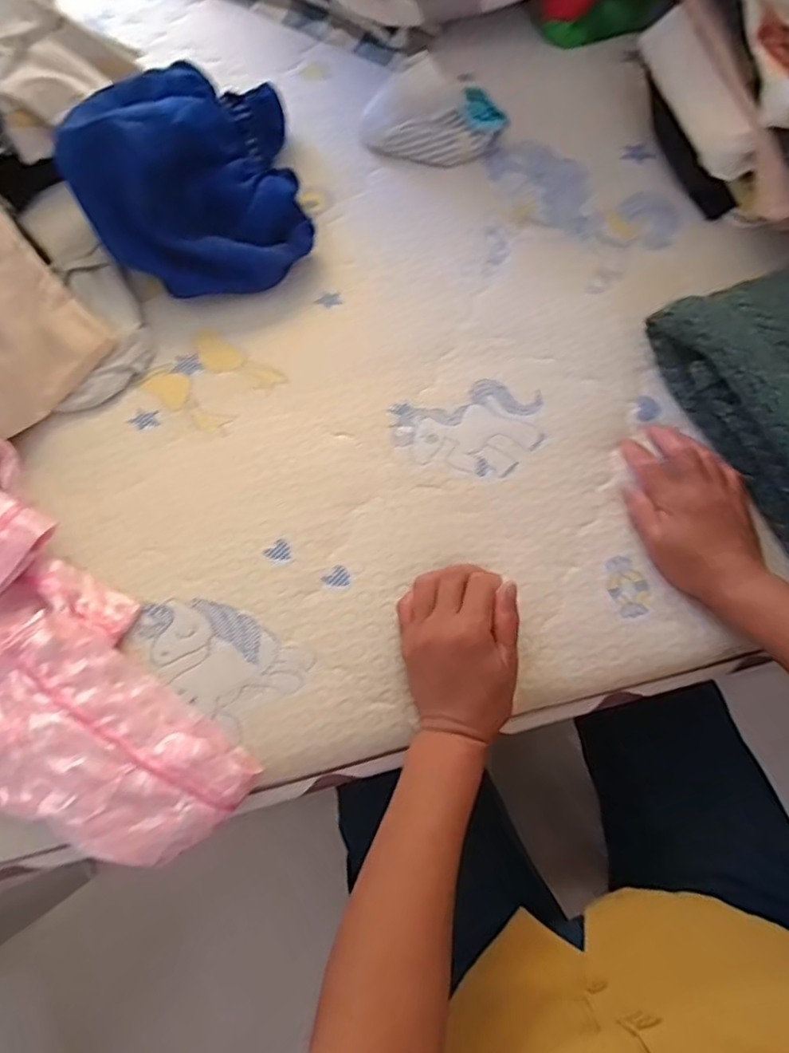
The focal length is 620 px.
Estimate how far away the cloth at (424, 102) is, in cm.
67.4
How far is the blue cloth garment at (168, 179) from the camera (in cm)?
59.9
